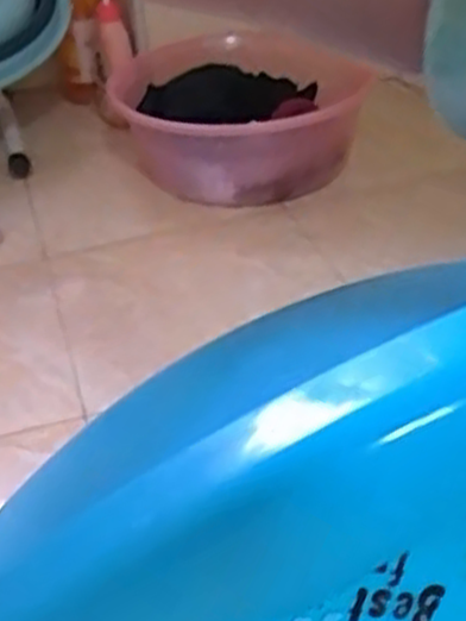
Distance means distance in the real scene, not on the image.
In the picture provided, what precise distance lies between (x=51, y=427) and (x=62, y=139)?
644 millimetres

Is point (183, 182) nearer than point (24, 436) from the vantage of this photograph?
No

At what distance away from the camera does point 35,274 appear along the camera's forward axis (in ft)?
3.457

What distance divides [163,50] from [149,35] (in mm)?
32

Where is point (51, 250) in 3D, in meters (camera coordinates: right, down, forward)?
(-0.214, -0.071, 1.091)

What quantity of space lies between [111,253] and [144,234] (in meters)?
0.048

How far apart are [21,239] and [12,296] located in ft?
0.320

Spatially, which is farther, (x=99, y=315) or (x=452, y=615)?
(x=99, y=315)

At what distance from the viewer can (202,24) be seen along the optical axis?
1298 mm

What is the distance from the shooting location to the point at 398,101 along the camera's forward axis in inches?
53.40

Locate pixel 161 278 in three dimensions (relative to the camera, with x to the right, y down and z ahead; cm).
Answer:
(-7.9, -3.5, 101.7)

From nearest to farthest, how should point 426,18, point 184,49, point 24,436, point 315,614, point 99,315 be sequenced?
point 426,18
point 315,614
point 24,436
point 99,315
point 184,49

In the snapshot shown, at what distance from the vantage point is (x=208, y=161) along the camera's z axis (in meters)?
1.057

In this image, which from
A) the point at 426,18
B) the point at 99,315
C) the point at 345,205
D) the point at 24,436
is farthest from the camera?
the point at 345,205

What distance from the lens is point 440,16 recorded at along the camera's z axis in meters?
0.162

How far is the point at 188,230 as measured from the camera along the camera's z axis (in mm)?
1105

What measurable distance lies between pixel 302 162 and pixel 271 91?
0.122 metres

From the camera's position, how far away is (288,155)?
109.1cm

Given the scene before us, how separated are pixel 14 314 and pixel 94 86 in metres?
0.513

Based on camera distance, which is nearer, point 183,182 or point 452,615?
point 452,615

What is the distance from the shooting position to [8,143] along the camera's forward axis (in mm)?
1314

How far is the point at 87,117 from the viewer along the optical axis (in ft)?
4.536

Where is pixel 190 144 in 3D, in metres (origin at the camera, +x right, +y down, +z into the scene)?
(-0.048, -0.188, 1.042)
